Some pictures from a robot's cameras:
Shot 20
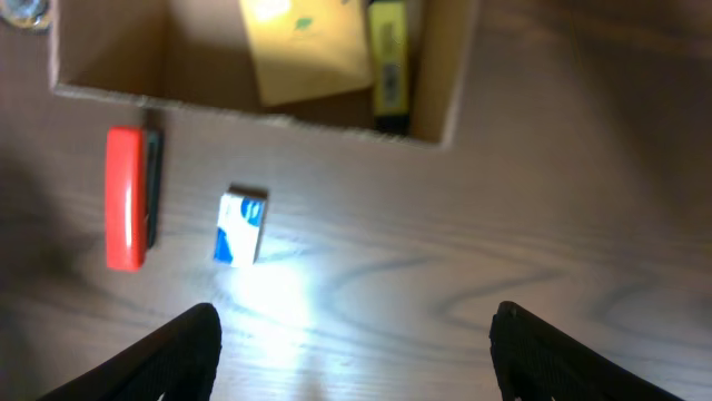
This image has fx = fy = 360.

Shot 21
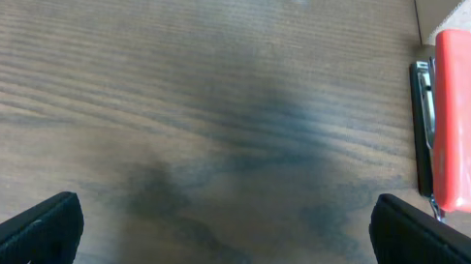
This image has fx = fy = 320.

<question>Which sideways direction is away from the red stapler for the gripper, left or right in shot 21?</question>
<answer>left</answer>
